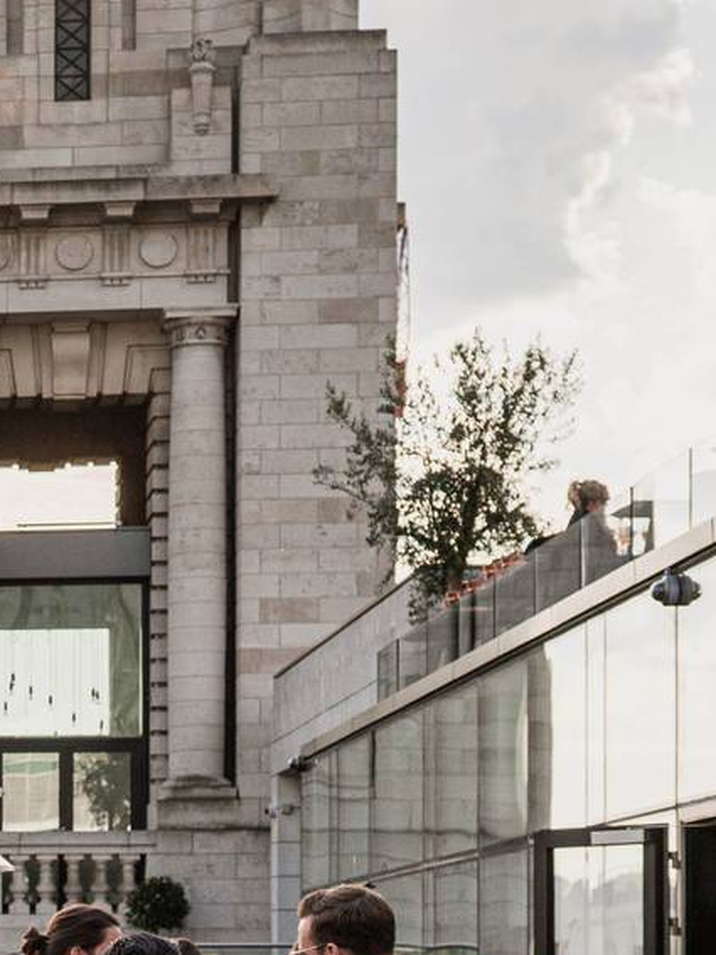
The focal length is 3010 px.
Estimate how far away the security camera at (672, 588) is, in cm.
2160.9
